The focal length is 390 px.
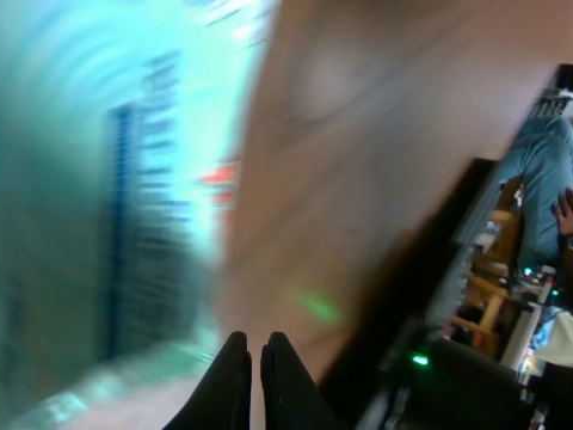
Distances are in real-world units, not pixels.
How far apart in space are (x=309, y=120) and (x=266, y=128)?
0.081 feet

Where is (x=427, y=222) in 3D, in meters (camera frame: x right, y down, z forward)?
(0.109, 0.006, 0.312)

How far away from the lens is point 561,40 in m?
0.534

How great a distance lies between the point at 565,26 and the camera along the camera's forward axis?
530mm

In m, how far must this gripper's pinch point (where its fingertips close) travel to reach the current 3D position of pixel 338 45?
0.116

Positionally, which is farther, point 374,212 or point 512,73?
point 512,73

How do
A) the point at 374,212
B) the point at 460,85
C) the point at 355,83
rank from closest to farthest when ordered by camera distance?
the point at 355,83 → the point at 374,212 → the point at 460,85

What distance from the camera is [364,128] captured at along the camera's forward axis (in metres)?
0.186

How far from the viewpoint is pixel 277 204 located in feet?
0.487

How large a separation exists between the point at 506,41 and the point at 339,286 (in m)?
0.268

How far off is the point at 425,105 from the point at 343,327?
0.464ft

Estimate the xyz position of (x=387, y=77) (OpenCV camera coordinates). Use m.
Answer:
(0.047, -0.065, 0.188)

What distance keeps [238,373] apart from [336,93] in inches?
4.72

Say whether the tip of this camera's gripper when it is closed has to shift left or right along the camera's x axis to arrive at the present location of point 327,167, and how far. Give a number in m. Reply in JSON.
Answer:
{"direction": "right", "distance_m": 0.026}

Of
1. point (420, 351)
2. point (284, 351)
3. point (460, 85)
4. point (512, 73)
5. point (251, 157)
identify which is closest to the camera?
point (284, 351)

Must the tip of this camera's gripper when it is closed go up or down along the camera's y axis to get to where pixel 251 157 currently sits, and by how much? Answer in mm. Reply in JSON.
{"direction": "up", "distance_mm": 53}

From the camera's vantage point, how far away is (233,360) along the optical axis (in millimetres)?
76

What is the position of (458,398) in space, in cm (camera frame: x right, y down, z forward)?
(9.8, 10.5, 22.9)

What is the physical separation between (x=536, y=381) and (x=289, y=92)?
21.5cm

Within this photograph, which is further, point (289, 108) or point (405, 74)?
point (405, 74)

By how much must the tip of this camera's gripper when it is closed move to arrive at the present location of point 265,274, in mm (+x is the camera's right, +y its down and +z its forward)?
(0, -10, 61)

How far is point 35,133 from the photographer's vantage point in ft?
0.271

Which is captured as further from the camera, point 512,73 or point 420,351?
point 512,73

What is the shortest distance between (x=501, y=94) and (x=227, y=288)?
0.354 m

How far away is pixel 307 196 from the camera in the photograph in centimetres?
16.4

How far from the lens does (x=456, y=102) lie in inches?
11.08

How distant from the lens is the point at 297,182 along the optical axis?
155 millimetres
